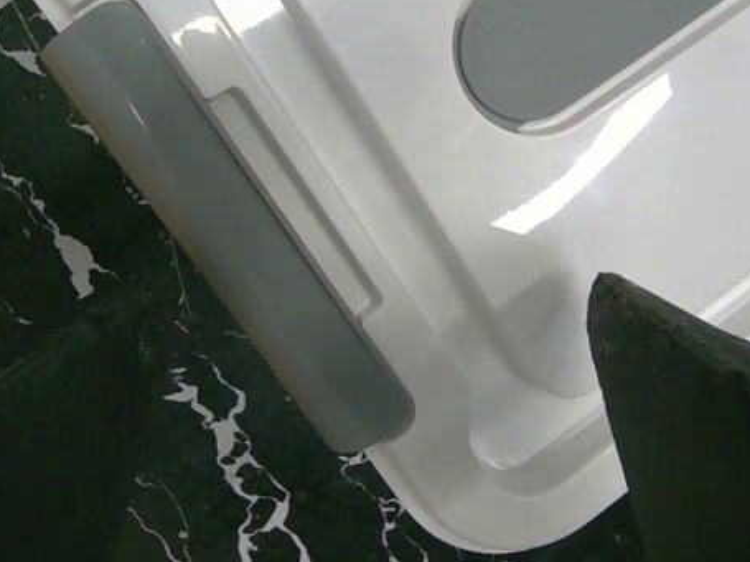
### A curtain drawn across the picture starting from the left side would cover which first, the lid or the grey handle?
the grey handle

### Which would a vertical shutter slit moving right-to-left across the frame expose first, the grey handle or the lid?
the lid

